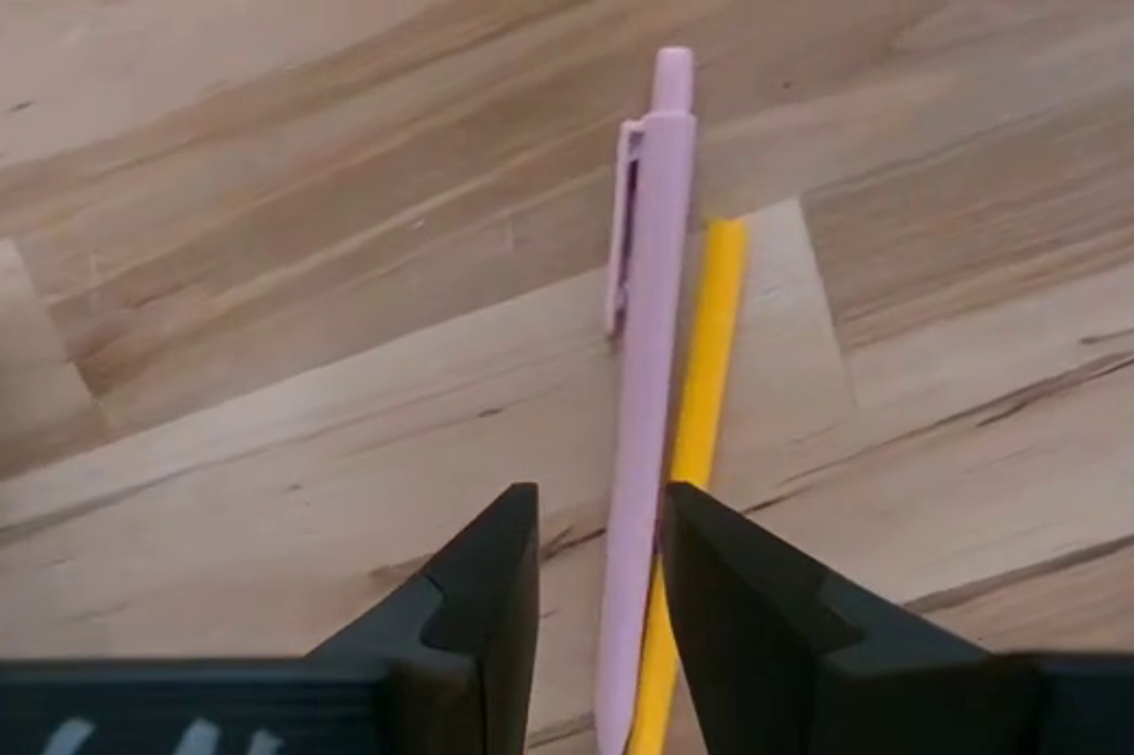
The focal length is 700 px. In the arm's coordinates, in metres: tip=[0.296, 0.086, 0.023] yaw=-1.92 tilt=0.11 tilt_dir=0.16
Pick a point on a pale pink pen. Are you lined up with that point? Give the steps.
Pale pink pen: at (643, 368)
Where the gripper would land: (601, 441)
Offset right in the image ≈ 0.007 m
Offset up in the image ≈ 0.015 m
Image right, in the arm's axes = (cos(yaw), sin(yaw)) = (cos(-1.92), sin(-1.92)) = (-0.342, -0.940)
Image up, in the arm's axes = (-sin(yaw), cos(yaw)) = (0.940, -0.342)
Move = offset right × image right + offset up × image up = 0.007 × (-0.342, -0.940) + 0.015 × (0.940, -0.342) = (0.012, -0.012) m
Goal = tip + move = (0.296, 0.086) + (0.012, -0.012) = (0.308, 0.074) m
Length of the move = √(0.012² + (-0.012)²) = 0.017 m
Lined up (within 0.02 m)? 0.017 < 0.02, so yes
